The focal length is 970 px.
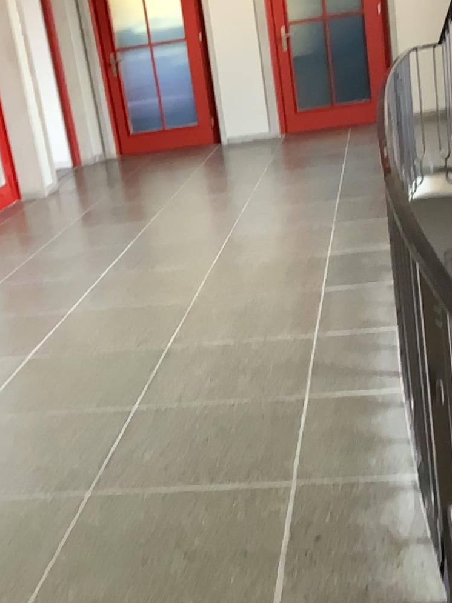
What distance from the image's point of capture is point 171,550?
2818mm

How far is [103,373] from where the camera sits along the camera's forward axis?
4.25 m

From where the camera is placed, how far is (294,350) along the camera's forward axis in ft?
13.9

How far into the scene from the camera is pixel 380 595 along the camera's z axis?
8.15ft

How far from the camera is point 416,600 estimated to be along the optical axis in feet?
8.02

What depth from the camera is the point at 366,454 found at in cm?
325

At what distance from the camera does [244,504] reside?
3.02 meters

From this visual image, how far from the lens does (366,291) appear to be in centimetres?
483

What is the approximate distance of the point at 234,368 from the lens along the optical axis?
411cm
